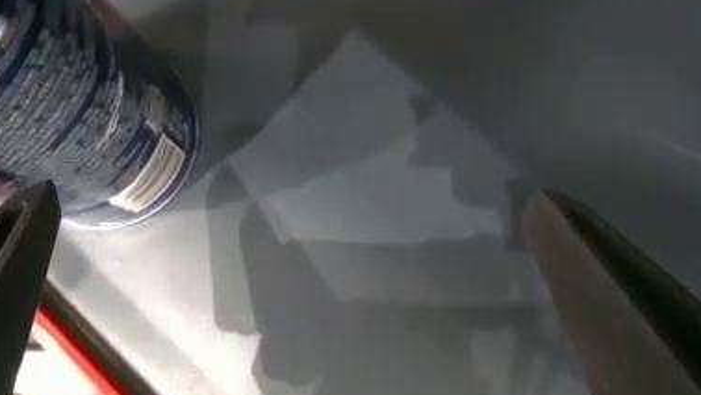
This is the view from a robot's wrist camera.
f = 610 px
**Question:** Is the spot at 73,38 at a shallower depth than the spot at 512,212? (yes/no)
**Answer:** yes

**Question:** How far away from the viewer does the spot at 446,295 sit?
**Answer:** 8.8 inches

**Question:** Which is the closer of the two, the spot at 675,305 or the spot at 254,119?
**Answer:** the spot at 675,305

